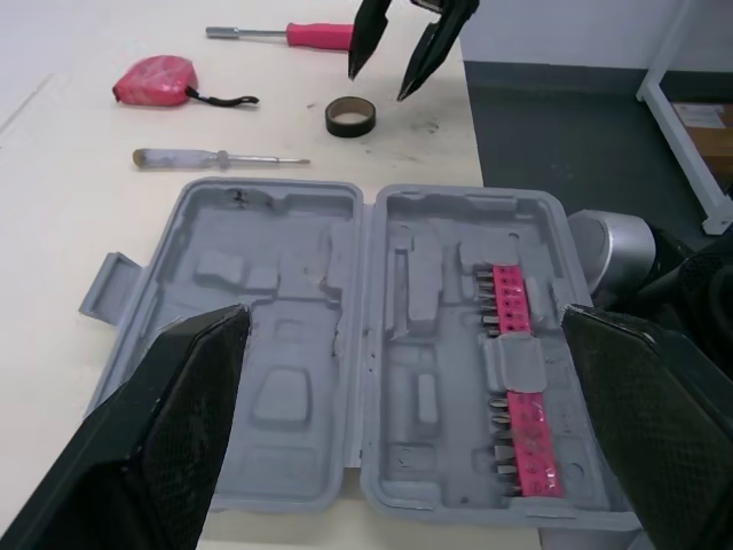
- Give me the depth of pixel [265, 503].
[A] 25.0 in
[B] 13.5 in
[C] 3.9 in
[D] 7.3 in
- D
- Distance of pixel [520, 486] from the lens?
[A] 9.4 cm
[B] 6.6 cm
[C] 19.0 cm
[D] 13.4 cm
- C
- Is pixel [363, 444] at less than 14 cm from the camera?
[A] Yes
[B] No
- B
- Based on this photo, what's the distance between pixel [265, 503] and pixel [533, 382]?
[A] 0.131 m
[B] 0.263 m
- A
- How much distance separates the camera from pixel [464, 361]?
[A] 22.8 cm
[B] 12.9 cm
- A
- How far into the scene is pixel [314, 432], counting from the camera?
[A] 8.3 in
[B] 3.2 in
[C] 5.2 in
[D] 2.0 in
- A
